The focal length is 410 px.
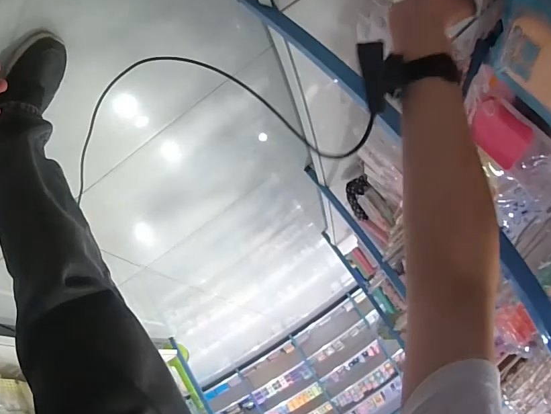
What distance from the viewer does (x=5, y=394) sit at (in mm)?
1088

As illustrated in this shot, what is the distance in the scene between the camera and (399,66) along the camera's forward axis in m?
0.377

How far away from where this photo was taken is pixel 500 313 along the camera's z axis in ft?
3.639

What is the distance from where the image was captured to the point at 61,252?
1.472ft

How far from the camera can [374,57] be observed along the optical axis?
1.236ft

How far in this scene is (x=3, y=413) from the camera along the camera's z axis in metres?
1.028

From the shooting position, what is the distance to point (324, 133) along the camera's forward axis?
4.334ft

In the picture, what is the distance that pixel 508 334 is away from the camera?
104.8cm

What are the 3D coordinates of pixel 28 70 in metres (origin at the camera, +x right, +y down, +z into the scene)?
(-0.421, -0.242, 0.597)

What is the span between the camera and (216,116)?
1.161m
